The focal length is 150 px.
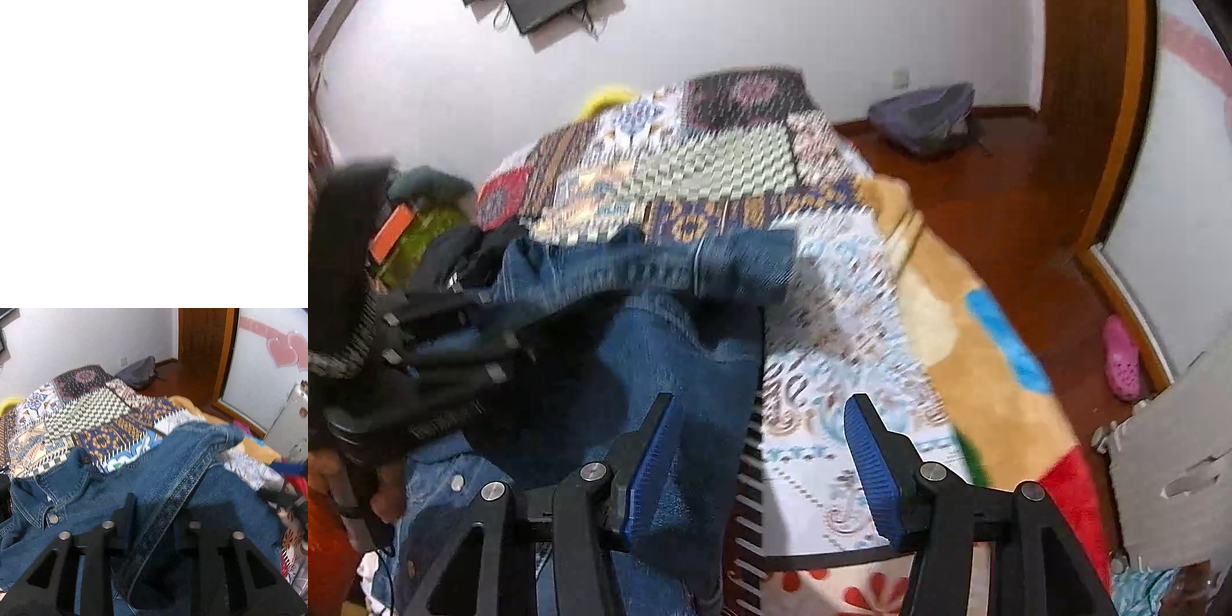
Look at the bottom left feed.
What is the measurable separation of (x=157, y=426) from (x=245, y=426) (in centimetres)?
100.5

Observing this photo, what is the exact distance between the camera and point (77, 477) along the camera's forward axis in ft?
0.740

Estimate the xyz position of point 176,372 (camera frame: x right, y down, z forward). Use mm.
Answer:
(290, -1119, 1566)

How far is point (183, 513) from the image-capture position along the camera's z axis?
0.093 metres

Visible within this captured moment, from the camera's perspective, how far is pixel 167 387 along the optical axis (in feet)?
4.451

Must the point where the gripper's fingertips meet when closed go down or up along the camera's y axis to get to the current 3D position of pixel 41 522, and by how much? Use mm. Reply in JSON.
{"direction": "down", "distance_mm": 71}

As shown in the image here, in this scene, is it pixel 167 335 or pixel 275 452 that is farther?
pixel 167 335

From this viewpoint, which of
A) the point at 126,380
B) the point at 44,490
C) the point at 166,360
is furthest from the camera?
the point at 166,360

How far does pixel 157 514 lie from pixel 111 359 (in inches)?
63.65

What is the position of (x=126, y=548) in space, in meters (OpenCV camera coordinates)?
(-0.014, 0.045, 0.066)

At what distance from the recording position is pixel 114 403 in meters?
0.428

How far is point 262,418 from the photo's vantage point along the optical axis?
848mm

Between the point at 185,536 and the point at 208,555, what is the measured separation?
21 millimetres

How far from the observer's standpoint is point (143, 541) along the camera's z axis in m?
0.085

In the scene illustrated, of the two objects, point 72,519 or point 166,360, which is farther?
point 166,360

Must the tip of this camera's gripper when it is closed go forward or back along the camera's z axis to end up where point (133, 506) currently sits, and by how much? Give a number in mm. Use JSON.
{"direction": "back", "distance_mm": 30}

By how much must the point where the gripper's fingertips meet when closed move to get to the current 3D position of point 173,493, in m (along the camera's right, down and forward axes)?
(0.015, -0.011, -0.028)

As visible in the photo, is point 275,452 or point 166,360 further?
point 166,360

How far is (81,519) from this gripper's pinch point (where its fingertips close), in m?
0.140

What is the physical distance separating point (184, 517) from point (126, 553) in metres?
0.043

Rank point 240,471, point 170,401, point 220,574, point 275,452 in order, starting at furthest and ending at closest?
1. point 170,401
2. point 275,452
3. point 240,471
4. point 220,574

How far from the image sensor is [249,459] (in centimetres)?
21.8

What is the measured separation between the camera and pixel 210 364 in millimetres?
1400

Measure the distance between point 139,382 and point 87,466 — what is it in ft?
4.056

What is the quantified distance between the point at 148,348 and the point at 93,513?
1874 mm

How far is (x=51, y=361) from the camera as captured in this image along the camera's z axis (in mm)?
772

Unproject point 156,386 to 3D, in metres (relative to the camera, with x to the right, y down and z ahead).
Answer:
(0.023, -0.785, 1.364)
